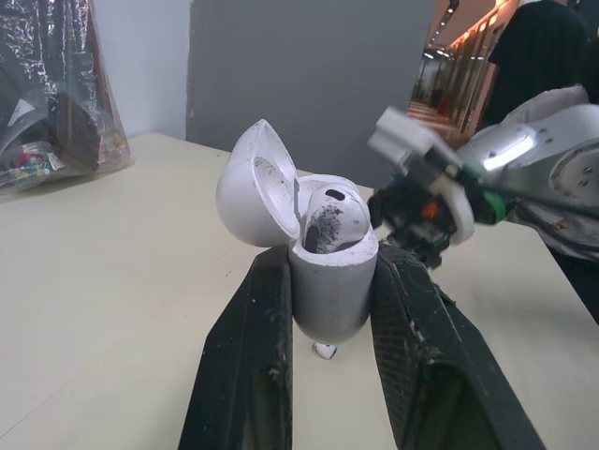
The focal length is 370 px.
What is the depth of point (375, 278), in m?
0.082
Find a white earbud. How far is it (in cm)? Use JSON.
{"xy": [338, 217], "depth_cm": 8.2}
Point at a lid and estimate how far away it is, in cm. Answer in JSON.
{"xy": [256, 191], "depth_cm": 7.6}
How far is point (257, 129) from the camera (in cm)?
8.8
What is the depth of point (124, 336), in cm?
26.6
